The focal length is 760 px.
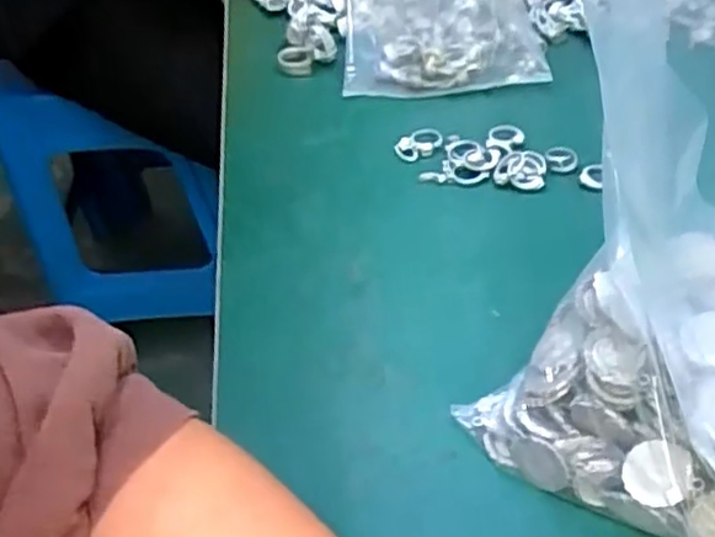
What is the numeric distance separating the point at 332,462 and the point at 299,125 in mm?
269

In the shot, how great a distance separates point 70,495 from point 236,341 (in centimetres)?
17.1

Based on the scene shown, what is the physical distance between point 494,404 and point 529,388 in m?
0.031

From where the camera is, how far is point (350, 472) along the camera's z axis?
1.151ft

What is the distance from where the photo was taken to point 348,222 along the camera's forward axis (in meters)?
0.472

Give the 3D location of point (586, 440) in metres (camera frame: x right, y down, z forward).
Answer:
(0.101, 0.075, 0.315)

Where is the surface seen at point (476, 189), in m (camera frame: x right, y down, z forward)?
(0.079, -0.048, 0.491)

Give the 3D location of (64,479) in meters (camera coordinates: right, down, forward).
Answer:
(-0.093, 0.070, 0.256)

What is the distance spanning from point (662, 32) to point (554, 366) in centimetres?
39.6

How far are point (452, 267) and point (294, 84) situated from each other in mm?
220

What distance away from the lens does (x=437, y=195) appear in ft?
1.609

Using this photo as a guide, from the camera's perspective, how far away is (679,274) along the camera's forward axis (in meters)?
0.320

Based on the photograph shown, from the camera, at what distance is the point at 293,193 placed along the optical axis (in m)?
0.501

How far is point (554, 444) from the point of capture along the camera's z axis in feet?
1.041

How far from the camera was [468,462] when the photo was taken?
344 millimetres

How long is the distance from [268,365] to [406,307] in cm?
8.2

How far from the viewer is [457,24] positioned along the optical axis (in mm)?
601

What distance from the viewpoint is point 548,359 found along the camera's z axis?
331mm
